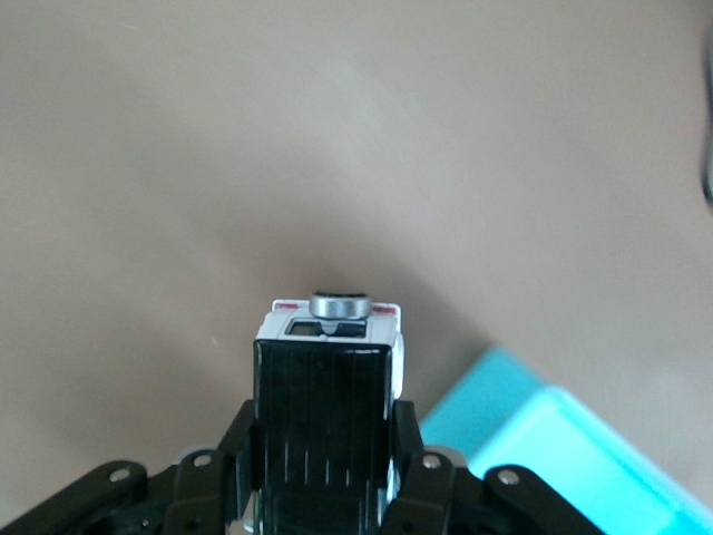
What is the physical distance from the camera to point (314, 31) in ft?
0.967

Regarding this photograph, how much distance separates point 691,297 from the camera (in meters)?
0.331

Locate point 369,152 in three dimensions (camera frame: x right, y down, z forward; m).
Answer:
(0.007, -0.084, 0.309)

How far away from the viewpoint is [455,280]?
32.7 centimetres

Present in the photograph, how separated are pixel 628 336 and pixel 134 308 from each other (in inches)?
15.14

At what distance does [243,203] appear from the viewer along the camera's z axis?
31.5cm

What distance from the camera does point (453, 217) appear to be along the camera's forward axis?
318 millimetres

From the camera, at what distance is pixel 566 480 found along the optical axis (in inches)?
13.98

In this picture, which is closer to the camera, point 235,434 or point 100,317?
point 235,434

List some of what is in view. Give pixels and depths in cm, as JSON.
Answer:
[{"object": "jeep", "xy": [329, 373], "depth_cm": 13.8}, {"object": "bin", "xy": [545, 440], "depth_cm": 34.8}]

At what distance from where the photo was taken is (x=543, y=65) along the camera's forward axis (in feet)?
0.985

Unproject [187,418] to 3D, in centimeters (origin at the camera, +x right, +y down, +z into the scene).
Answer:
(-13.8, 12.0, 34.4)

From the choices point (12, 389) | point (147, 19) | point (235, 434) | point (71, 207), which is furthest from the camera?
point (12, 389)

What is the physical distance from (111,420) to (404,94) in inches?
13.36

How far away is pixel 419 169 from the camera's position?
31.2 cm

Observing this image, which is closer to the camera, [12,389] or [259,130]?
[259,130]

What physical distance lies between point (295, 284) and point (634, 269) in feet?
0.847

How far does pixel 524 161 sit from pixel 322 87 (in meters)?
0.154
